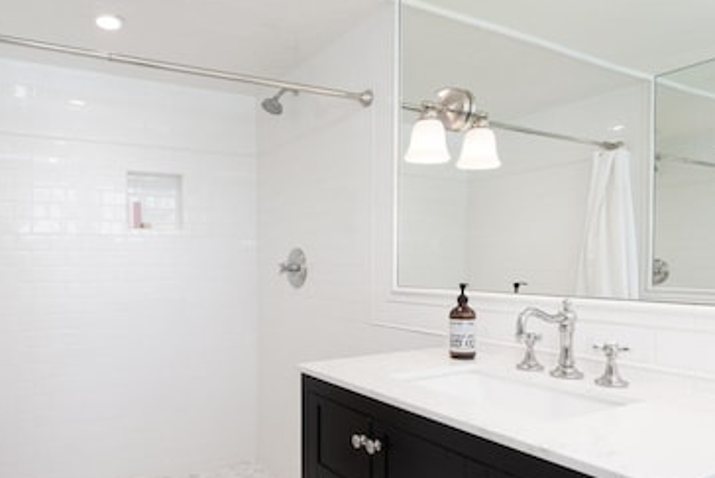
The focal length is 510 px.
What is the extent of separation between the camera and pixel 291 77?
3.00 metres

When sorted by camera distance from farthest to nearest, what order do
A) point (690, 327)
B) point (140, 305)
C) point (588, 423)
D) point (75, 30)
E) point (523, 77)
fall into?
point (140, 305)
point (75, 30)
point (523, 77)
point (690, 327)
point (588, 423)

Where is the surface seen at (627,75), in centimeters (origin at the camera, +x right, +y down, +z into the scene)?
(72, -43, 160)

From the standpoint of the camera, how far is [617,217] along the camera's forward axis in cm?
159

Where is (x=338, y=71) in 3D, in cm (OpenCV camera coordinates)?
(-12, -79, 260)

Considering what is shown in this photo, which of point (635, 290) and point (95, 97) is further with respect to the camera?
point (95, 97)

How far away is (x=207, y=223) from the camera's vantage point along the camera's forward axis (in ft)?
10.0

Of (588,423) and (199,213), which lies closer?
(588,423)

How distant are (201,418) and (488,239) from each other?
2066mm

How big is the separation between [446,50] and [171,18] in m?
1.19

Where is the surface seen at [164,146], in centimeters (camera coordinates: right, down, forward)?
(-114, -53, 293)

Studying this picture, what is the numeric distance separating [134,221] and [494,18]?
2.09 meters

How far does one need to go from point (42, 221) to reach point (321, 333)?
5.23 ft

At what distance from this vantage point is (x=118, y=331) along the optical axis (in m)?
2.73

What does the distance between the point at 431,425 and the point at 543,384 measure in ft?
1.45

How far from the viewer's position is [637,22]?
1610mm

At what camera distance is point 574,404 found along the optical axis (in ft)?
4.39

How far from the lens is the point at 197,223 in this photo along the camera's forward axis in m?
3.02

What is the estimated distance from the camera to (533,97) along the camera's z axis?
1.85 metres

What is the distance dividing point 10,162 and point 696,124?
111 inches

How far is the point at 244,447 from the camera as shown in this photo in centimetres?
310

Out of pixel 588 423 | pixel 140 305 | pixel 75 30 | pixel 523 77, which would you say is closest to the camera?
pixel 588 423

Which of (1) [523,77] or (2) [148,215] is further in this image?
(2) [148,215]
